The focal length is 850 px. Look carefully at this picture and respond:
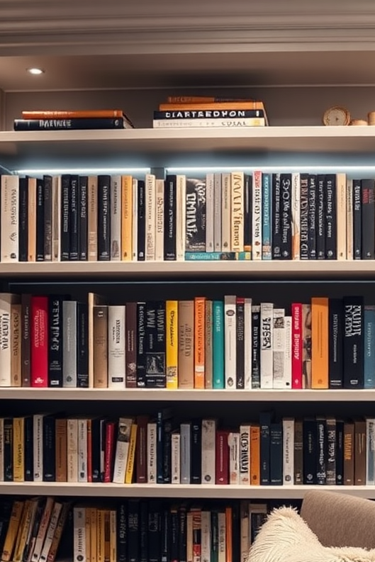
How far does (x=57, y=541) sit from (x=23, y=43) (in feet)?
5.43

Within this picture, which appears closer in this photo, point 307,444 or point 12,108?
point 307,444

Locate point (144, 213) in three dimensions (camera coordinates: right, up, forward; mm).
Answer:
(-139, 219, 2861)

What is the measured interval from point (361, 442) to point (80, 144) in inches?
53.5

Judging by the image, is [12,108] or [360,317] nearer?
[360,317]

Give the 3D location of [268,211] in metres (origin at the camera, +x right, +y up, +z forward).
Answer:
(0.26, 0.22, 2.81)

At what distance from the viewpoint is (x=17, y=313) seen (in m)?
2.94

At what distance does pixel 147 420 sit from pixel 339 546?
87cm

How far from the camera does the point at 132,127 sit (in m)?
3.17

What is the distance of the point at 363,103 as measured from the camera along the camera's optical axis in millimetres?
3133

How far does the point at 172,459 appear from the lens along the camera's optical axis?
2.80m

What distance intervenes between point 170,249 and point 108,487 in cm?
81

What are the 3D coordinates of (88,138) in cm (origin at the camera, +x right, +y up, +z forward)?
(-32, 46, 286)

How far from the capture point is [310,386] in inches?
109

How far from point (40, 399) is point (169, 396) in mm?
438

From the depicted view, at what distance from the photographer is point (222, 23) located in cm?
281

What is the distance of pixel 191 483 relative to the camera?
279 centimetres

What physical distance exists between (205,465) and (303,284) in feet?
2.51

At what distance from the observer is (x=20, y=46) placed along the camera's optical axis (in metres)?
2.91

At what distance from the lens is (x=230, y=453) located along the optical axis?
9.13 feet
